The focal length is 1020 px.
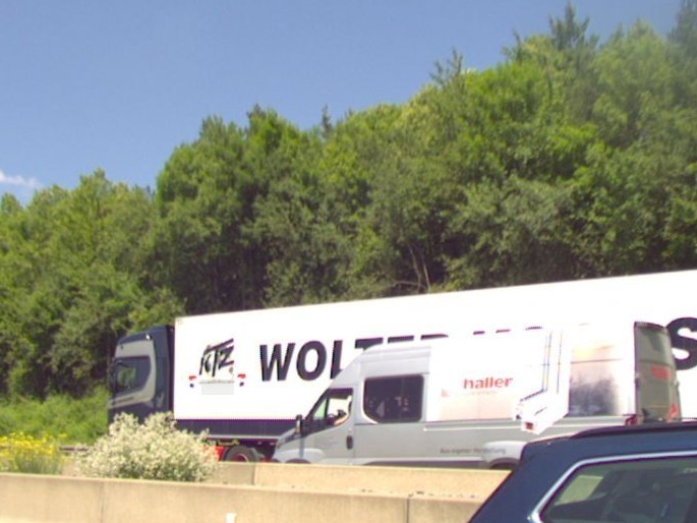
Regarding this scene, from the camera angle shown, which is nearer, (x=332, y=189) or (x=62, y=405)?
(x=332, y=189)

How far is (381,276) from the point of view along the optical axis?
44189mm

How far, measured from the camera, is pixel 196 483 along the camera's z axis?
1016cm

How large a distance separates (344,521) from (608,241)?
30.1m

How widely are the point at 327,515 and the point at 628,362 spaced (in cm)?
790

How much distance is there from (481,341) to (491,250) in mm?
23593

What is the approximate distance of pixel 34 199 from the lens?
242ft

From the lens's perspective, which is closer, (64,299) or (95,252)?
(64,299)

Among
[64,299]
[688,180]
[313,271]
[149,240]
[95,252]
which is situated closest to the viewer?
[688,180]

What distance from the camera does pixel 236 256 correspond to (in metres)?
50.7

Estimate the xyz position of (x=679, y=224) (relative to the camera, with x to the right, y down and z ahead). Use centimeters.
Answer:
(1101, -111, 3537)

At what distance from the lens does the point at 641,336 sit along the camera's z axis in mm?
14410

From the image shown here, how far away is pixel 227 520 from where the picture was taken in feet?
27.1

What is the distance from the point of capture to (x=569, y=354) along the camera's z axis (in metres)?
15.0

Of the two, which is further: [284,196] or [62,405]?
[62,405]

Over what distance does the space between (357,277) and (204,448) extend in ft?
120

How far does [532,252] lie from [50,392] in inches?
1129

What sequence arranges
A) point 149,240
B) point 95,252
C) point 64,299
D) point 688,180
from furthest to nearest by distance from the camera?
point 95,252 > point 64,299 > point 149,240 > point 688,180

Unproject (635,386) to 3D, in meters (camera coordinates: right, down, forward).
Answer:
(3.94, 1.69, 14.21)

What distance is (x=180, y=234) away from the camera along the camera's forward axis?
50165 millimetres

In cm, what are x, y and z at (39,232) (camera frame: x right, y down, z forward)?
(-1966, -182, 6392)

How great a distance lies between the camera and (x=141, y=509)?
892cm

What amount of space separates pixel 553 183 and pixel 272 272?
13.0 meters
